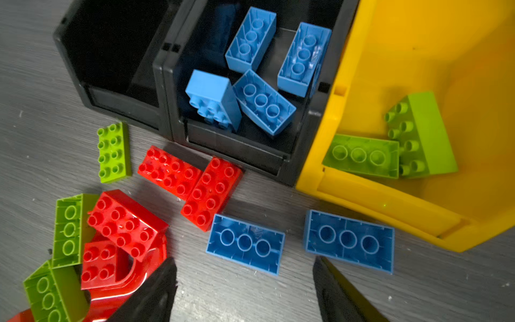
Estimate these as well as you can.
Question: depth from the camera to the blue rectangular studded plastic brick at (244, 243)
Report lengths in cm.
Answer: It's 16.0 centimeters away.

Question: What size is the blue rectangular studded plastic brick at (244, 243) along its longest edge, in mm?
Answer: close to 64 millimeters

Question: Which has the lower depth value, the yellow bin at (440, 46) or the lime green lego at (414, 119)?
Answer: The lime green lego is the nearer one.

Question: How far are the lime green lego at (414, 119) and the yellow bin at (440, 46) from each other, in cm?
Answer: It's about 9.0 centimeters.

